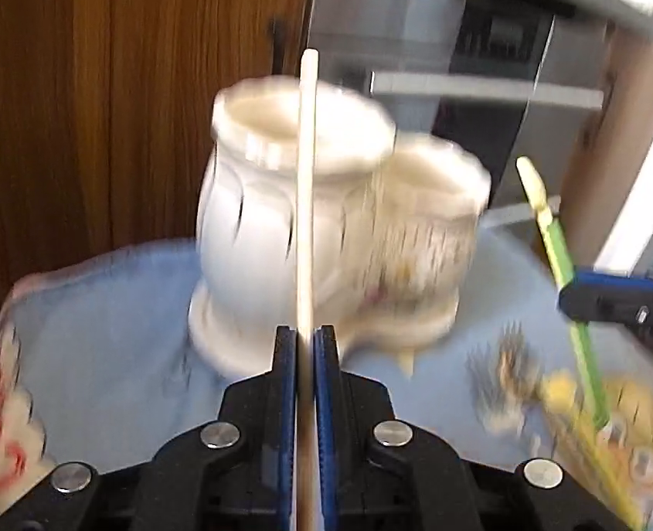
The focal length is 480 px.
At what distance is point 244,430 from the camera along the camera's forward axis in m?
0.083

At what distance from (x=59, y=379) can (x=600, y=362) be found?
387mm

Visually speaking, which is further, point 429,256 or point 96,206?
point 96,206

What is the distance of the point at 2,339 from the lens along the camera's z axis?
24.5cm

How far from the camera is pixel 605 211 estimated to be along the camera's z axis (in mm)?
1066

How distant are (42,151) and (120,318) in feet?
0.656

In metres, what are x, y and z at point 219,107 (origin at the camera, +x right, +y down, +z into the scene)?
(-0.048, -0.070, 0.200)

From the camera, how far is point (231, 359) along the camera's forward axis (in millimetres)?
259

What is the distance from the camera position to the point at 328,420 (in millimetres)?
87

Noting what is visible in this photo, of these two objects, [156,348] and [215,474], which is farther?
[156,348]

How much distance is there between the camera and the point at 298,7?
0.396m

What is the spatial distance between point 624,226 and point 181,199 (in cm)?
117.2

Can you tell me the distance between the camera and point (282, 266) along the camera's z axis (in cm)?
20.7

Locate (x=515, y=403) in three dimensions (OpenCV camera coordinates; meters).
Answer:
(0.128, 0.095, 0.296)

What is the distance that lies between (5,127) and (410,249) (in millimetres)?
345

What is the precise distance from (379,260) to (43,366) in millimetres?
197

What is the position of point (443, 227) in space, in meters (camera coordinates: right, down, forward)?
(0.064, -0.020, 0.251)

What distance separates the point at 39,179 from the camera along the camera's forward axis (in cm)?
37.4

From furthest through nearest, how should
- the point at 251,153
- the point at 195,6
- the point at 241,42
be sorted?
the point at 241,42 > the point at 195,6 > the point at 251,153

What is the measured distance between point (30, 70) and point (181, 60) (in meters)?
0.135

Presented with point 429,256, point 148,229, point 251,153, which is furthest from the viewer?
point 148,229

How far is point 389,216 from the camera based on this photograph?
0.241m

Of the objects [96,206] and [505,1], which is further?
[505,1]
